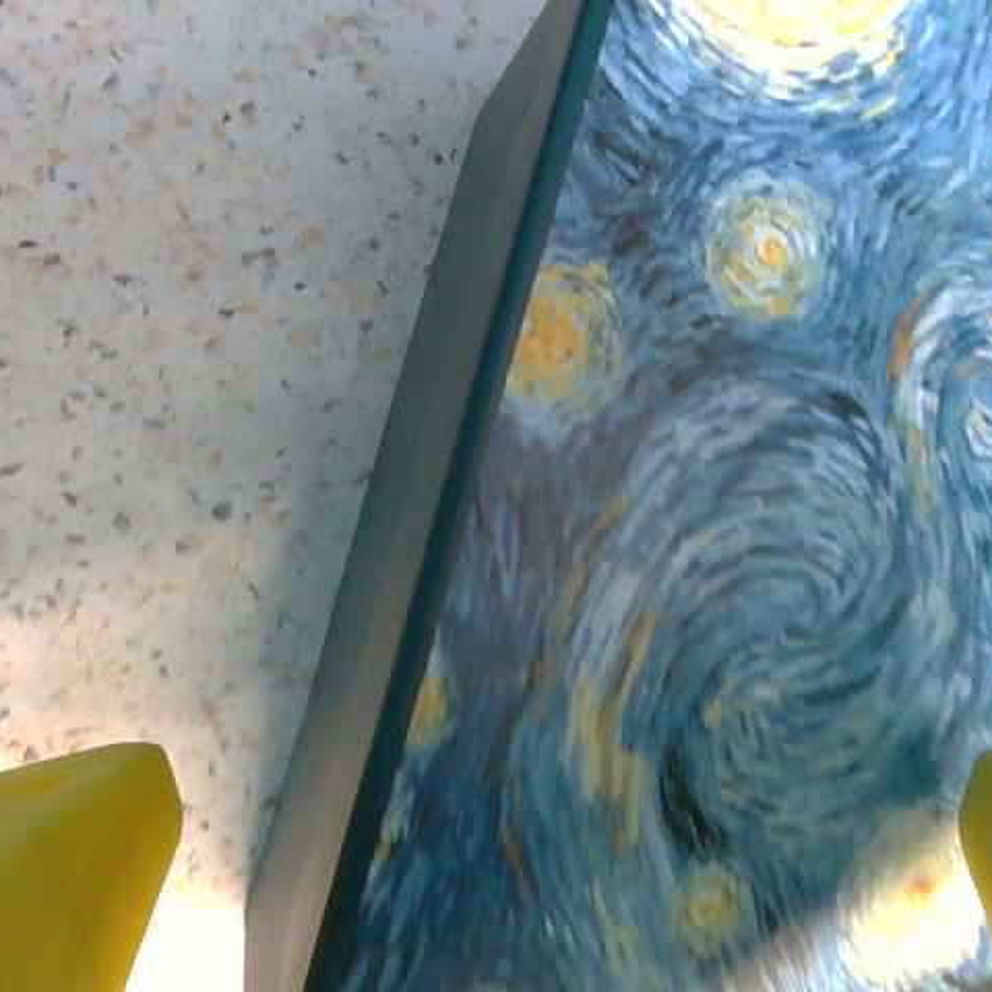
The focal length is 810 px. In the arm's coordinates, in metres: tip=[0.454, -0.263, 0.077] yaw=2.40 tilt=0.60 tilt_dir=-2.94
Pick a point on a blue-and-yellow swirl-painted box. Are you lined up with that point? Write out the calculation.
Blue-and-yellow swirl-painted box: at (720, 519)
Going straight down, the gripper lands at: (566, 790)
Error right in the image ≈ 0.010 m
Error up in the image ≈ 0.032 m
Image right, in the arm's axes = (cos(yaw), sin(yaw)) = (cos(2.40), sin(2.40)) = (-0.737, 0.675)
Image up, in the arm's axes = (-sin(yaw), cos(yaw)) = (-0.675, -0.737)
Move = error right × image right + error up × image up = 0.010 × (-0.737, 0.675) + 0.032 × (-0.675, -0.737) = (-0.029, -0.017) m
Target = tip + move = (0.454, -0.263) + (-0.029, -0.017) = (0.425, -0.280) m
Length of the move = √((-0.029)² + (-0.017)²) = 0.034 m
Lined up (within 0.02 m)? 0.034 ≥ 0.02, so no
